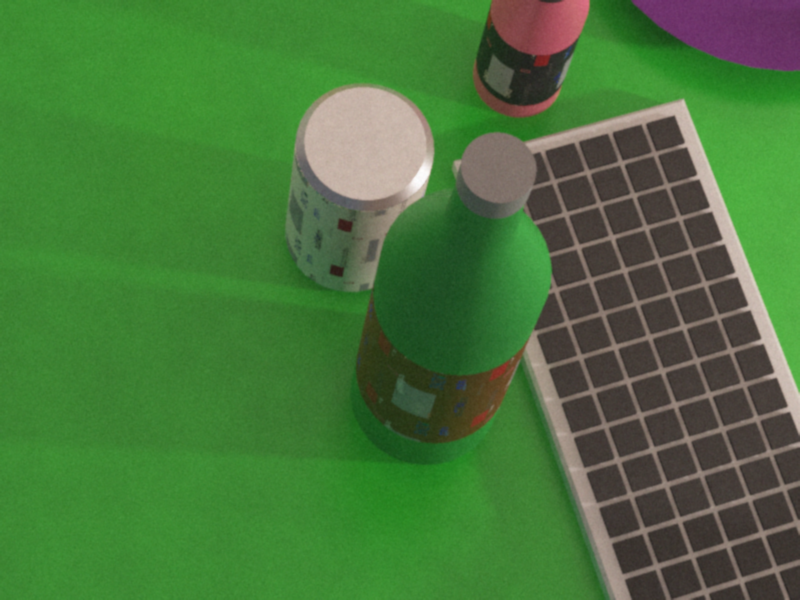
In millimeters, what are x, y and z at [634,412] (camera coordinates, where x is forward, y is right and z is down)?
(1223, 119, 57)

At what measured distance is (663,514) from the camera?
1206 millimetres

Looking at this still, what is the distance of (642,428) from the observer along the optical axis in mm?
1220

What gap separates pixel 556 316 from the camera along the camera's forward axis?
1.236 m

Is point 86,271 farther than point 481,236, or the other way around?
point 86,271

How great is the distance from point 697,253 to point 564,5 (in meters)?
0.156

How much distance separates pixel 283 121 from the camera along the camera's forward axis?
1.277m

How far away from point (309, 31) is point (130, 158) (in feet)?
0.396

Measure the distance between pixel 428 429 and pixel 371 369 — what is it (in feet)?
0.148

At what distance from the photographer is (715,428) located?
48.25 inches

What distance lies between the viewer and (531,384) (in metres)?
1.233

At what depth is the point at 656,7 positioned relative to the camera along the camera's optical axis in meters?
1.296

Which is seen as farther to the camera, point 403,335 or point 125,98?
point 125,98

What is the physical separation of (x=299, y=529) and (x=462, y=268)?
9.63 inches

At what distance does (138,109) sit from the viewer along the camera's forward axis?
127.2 cm

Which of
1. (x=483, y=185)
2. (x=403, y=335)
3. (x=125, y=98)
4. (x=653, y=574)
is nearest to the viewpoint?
(x=483, y=185)

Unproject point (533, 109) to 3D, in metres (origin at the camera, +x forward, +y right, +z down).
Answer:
(1.283, 0.071, -0.101)
